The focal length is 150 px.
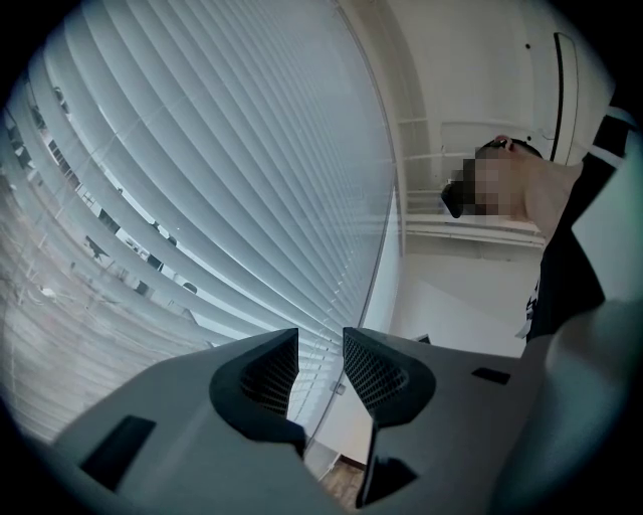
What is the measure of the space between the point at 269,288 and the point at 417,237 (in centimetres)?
231.5

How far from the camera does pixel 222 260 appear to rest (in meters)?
0.135

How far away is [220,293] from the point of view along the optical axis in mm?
135

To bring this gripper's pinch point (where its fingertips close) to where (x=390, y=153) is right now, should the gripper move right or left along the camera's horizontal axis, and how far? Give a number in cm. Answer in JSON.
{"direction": "right", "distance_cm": 41.2}

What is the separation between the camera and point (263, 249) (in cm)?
17.5

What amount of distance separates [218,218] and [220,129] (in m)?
0.091

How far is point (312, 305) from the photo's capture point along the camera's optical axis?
26.6 cm

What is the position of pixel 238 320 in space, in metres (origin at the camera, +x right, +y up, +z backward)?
(-0.094, -0.074, -0.152)

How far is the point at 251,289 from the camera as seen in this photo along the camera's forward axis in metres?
0.166

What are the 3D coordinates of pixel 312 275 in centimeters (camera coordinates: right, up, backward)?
(-1.4, -3.4, -25.9)

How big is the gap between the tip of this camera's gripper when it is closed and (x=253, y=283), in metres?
0.106

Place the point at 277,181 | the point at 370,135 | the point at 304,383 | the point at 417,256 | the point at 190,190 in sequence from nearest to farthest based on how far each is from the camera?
1. the point at 190,190
2. the point at 277,181
3. the point at 304,383
4. the point at 370,135
5. the point at 417,256

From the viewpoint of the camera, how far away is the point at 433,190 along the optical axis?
1.652 metres

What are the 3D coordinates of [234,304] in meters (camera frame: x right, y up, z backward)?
(-0.094, -0.053, -0.148)

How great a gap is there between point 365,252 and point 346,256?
4.97 inches

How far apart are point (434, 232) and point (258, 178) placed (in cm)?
204.6

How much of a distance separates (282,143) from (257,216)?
108 millimetres

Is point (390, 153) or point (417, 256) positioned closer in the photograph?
point (390, 153)

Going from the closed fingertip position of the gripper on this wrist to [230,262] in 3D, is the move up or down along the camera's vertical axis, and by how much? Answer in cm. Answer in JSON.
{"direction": "up", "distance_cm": 4.6}

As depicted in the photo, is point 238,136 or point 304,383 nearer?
point 238,136

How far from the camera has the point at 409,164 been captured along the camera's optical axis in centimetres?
154.7

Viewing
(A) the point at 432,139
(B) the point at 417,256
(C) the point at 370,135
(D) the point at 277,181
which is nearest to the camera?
(D) the point at 277,181

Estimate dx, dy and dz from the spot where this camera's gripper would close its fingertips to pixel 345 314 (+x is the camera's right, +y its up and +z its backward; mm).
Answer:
(55, -101, -268)

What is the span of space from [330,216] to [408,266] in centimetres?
187.4

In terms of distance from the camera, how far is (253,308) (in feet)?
0.553

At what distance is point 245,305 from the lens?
0.524 feet

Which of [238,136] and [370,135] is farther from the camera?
[370,135]
